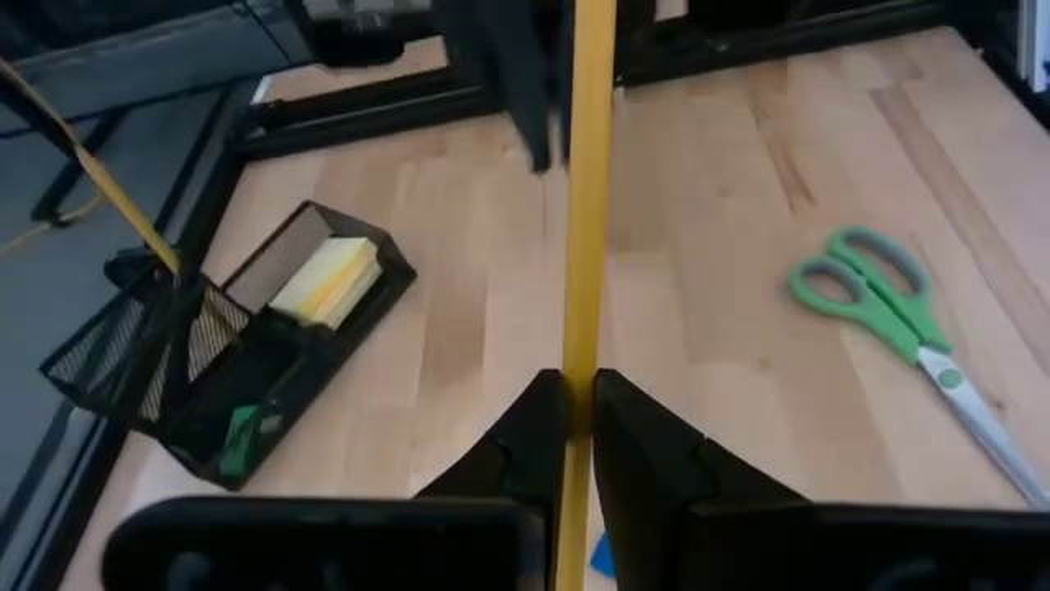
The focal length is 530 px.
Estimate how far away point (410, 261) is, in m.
0.449
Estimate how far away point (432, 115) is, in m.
0.544
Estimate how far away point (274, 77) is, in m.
0.663
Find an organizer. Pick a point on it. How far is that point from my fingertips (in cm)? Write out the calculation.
Where the fingertips would meet: pixel (579, 393), depth: about 11.0 cm
Organizer: pixel (191, 363), depth: about 36.8 cm
Forward = object depth - fingertip depth = 36.8 - 11.0 = 25.8 cm
Right of the fingertips: about -24.6 cm
Down from the fingertips: about 2.5 cm
Distance = sqrt(forward^2 + right^2 + down^2) = sqrt(25.8^2 + (-24.6)^2 + 2.5^2) = 35.7 cm
